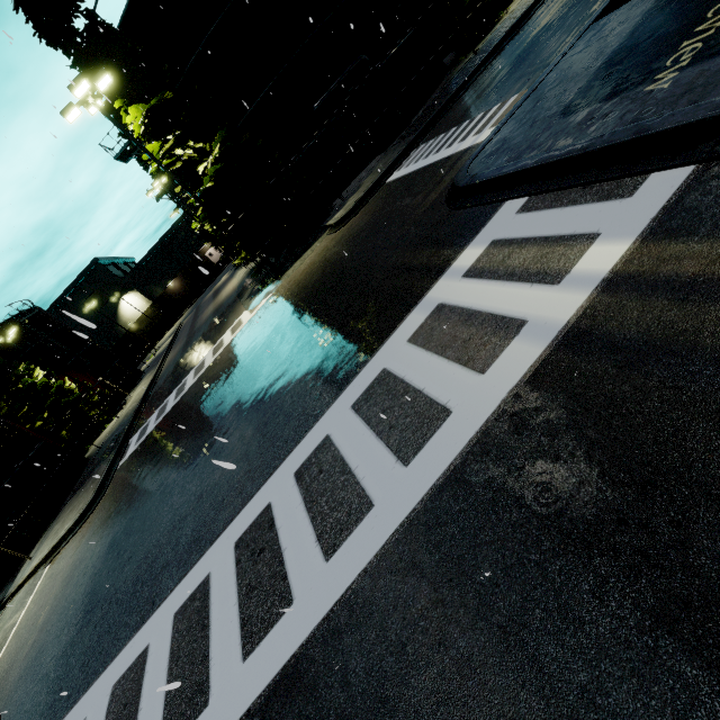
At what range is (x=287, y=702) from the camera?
10.9 ft

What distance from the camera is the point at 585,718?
6.59 feet

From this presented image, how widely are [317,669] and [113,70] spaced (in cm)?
2211

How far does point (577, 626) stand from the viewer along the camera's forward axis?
2271 mm

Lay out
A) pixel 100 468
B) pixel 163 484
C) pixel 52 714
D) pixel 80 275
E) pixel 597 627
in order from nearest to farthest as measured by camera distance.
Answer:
pixel 597 627 → pixel 52 714 → pixel 163 484 → pixel 100 468 → pixel 80 275

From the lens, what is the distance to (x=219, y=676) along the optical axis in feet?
13.5

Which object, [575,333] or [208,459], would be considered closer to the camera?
[575,333]

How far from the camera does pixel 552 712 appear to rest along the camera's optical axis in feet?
6.93

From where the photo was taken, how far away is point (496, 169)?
274 inches

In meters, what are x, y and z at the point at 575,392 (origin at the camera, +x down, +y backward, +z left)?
(0.29, -3.27, -1.96)

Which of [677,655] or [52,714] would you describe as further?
[52,714]

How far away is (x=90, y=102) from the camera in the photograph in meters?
14.2

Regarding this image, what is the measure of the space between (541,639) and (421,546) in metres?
1.20

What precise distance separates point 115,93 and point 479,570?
21.5 m

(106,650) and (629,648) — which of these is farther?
(106,650)

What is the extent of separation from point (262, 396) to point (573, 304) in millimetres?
7140

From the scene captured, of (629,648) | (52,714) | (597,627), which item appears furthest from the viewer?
(52,714)

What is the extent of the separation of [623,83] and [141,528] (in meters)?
13.5

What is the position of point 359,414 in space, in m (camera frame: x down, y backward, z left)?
(0.83, -5.49, 0.01)

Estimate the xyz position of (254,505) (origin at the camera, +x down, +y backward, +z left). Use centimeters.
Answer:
(241, -596, 174)

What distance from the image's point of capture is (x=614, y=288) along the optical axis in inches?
145

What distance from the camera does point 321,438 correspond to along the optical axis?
584 centimetres

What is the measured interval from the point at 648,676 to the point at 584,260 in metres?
3.83
